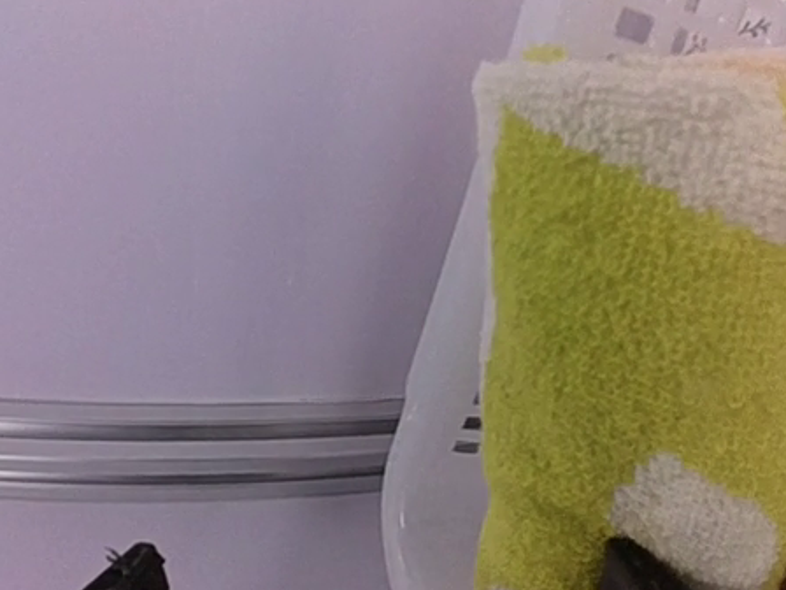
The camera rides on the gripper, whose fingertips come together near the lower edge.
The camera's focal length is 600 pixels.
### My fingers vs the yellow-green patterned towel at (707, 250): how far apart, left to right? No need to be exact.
right: 4 centimeters

